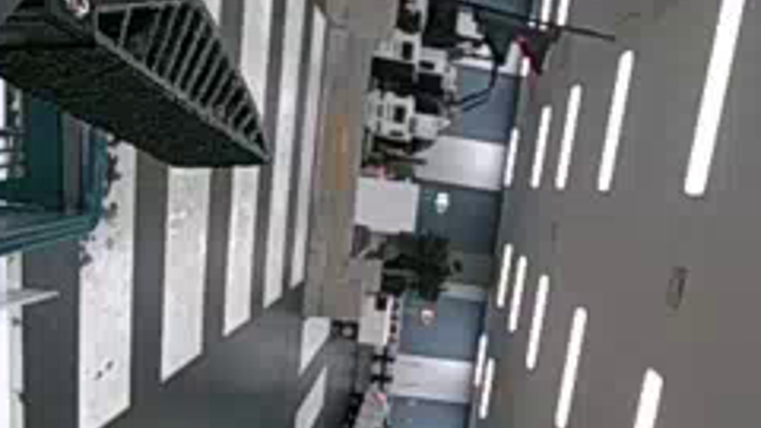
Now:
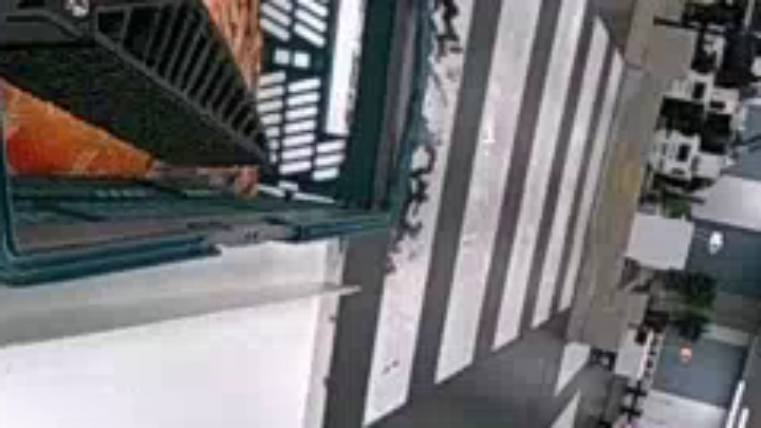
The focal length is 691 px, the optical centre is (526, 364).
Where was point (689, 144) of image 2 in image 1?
[404, 105]
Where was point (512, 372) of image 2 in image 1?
[249, 356]
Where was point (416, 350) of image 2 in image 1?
[133, 347]
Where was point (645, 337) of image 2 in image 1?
[385, 303]
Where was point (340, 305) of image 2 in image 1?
[26, 307]
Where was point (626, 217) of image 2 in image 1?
[349, 183]
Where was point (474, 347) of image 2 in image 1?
[201, 336]
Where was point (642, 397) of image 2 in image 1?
[390, 363]
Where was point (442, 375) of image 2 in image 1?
[168, 371]
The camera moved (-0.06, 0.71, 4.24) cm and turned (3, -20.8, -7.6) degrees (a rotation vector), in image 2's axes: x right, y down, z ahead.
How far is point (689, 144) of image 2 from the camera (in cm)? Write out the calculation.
Same point in image 1: (404, 105)
Lens distortion: small
With the camera's turn undone = (404, 105) rotated by (-3, 20.8, 7.6) degrees = (690, 146)
Parallax in y = 146 - 144 = 2 px, too small to triangulate
Depth ≈ 874.3 cm
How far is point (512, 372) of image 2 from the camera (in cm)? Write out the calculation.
Same point in image 1: (249, 356)
Lens distortion: small
With the camera's turn undone = (249, 356) rotated by (-3, 20.8, 7.6) degrees = (514, 374)
Parallax in x = 514 - 512 = 2 px, too small to triangulate
Depth ≈ 498.4 cm
